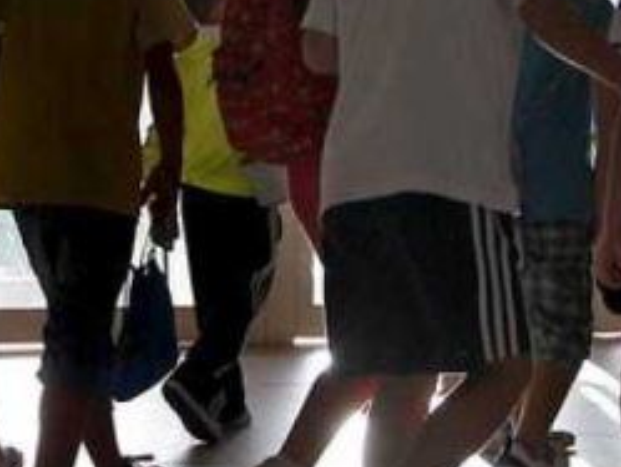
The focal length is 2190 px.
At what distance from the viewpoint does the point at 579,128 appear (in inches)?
155

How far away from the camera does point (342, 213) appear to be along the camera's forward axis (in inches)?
115

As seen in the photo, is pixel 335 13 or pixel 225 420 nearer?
pixel 335 13

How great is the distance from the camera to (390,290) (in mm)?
2874

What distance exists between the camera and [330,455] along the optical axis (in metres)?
4.59

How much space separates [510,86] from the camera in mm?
2921

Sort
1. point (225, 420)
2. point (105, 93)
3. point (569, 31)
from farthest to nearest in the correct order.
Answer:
point (225, 420) → point (105, 93) → point (569, 31)

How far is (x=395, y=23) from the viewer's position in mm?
2887

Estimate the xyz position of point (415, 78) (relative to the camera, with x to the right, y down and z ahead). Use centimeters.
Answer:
(13, -20, 285)

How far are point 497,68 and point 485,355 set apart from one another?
1.23 ft

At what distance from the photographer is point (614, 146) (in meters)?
3.17

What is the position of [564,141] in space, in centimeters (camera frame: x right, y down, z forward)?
(44, -16, 389)

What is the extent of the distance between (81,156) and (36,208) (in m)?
0.11

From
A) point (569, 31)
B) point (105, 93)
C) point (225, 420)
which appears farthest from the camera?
point (225, 420)

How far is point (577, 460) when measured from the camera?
4.61 m

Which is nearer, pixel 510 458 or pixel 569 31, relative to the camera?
pixel 569 31

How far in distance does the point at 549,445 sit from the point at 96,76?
1177 mm

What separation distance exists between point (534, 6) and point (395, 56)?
7.5 inches

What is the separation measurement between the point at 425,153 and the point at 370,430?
430 mm

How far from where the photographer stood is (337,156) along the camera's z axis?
292 centimetres

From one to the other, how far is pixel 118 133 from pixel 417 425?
70cm

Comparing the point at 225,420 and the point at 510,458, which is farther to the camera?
the point at 225,420

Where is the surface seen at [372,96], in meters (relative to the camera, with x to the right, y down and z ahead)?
(0.08, -0.18, 2.88)
